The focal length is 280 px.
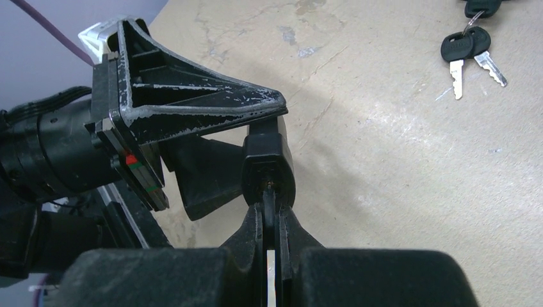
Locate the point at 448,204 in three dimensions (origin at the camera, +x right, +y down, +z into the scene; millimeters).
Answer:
(119, 33, 191)

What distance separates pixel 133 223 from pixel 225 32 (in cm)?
27.1

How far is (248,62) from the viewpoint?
331 millimetres

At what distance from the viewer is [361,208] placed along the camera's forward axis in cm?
21.6

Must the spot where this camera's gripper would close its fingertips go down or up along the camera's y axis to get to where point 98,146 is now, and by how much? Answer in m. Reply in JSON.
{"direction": "up", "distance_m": 0.032}

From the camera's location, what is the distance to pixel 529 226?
168 millimetres

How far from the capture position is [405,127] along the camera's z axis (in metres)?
0.222

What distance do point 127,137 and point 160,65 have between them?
0.064 meters

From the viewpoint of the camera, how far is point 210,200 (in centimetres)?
19.0

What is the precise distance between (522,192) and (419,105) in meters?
0.091

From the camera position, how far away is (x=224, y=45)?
1.189 feet

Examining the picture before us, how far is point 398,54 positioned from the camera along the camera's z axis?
24.6cm

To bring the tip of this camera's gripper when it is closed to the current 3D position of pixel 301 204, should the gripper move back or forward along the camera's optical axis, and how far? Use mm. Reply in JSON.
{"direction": "forward", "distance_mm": 92}

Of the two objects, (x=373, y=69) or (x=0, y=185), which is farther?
(x=373, y=69)

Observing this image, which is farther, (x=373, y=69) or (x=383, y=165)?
(x=373, y=69)

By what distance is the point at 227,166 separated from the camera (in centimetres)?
20.2

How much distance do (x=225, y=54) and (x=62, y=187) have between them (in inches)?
9.94

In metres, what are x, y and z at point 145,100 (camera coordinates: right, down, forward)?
(-0.069, -0.030, 0.145)

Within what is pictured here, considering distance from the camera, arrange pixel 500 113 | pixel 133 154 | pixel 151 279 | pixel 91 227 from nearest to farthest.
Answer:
pixel 151 279
pixel 133 154
pixel 500 113
pixel 91 227

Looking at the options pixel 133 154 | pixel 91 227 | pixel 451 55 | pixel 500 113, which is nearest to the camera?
pixel 133 154

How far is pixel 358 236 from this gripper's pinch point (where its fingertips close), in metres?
0.095

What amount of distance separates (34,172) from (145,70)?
0.276 ft

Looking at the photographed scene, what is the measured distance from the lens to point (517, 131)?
0.614ft

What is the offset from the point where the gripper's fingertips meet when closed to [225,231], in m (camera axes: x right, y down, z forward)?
(-0.047, 0.044, 0.118)

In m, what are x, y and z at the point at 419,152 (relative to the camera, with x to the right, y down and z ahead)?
(0.109, -0.004, 0.211)

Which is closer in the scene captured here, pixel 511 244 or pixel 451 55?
pixel 511 244
